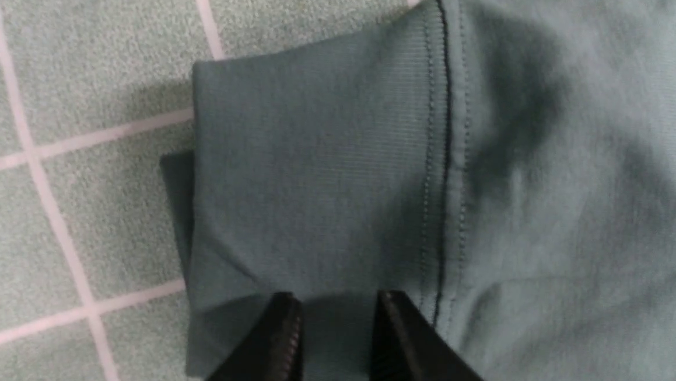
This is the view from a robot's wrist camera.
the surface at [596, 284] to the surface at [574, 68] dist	0.044 metres
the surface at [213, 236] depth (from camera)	0.103 metres
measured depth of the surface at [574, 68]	0.105 metres
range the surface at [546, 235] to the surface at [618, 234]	0.016 metres
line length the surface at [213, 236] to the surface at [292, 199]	0.017 metres
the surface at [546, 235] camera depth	0.105 metres
